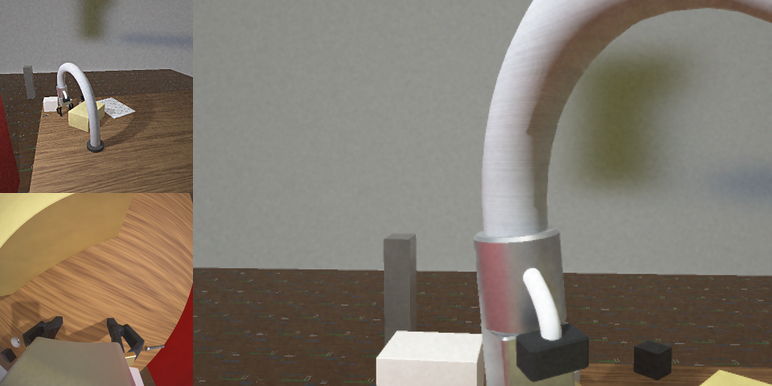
Tell me how far into the scene the box @ (37, 236) sits, measured from the camera. Reply in plain English.
53 mm or so.
Tell me how far into the scene the bolt @ (148, 348) sits, measured from the camera. Reply in plain English.
130 mm or so.
Tell me how far into the scene the bulb @ (16, 341) sits, measured from the camera. Reply in plain English.
133 mm or so.
Tell me how far into the scene the spot at (36, 312) sits, measured from the camera. Reply in plain English.
143 mm or so.
Tell me how far into the scene the spot at (98, 250) sits, measured from the camera. Reply in plain English.
128 mm or so.
